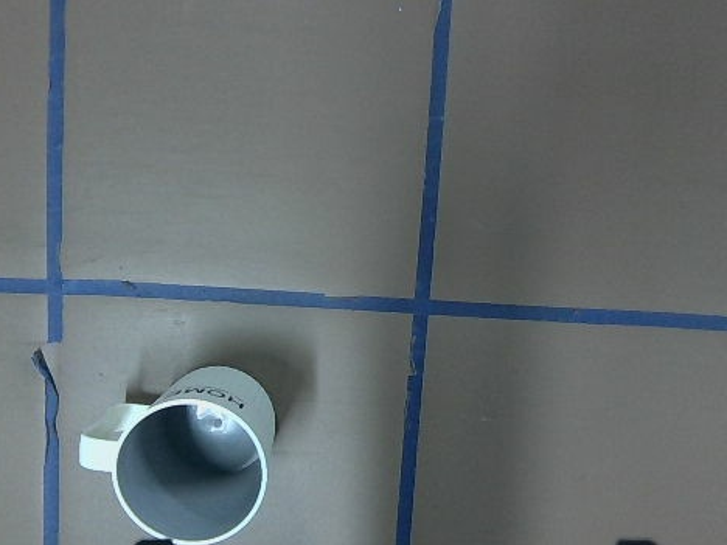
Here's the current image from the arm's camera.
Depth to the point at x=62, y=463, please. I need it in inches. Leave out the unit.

18.7

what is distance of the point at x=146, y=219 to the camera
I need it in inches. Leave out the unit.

18.2

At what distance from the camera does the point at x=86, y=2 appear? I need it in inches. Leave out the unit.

17.6

